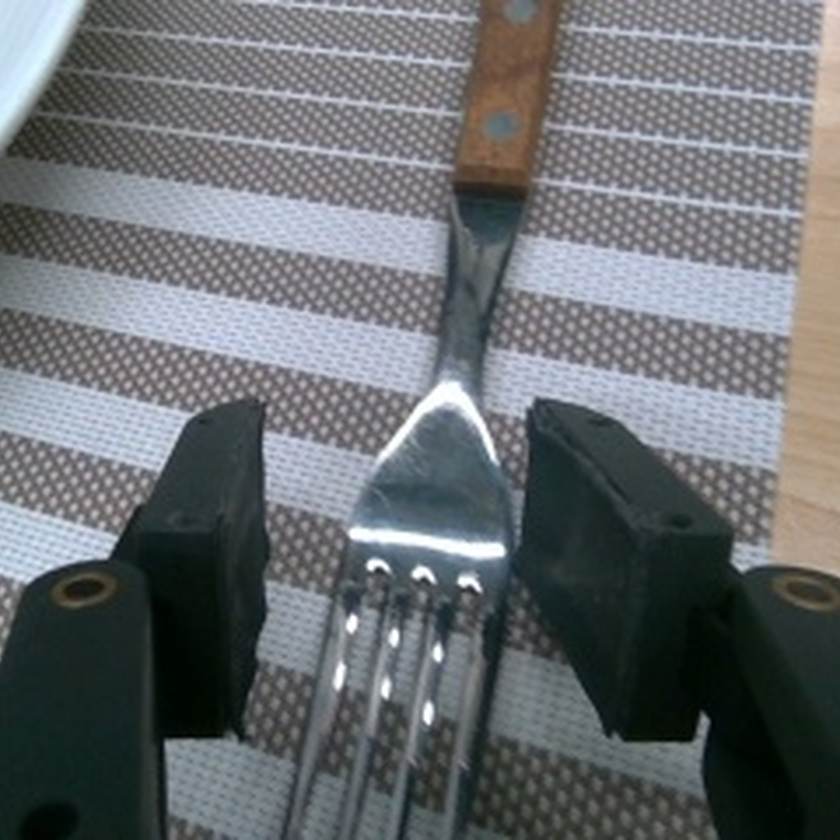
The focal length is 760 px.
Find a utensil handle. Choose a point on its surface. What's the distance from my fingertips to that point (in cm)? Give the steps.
Where the fingertips would meet: at (391, 463), depth ≈ 11.2 cm
Utensil handle: at (505, 85), depth ≈ 13.3 cm
Ahead = object depth - fingertip depth = 13.3 - 11.2 = 2.1 cm
Right of the fingertips ≈ 2.2 cm
Down from the fingertips ≈ -6.5 cm
Distance = √(ahead² + right² + down²) = √(2.1² + 2.2² + (-6.5)²) = 7.2 cm
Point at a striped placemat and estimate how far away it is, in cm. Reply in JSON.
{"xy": [187, 264], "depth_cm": 13.9}
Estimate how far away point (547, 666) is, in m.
0.103
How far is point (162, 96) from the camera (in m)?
0.158
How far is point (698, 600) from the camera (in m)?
0.069
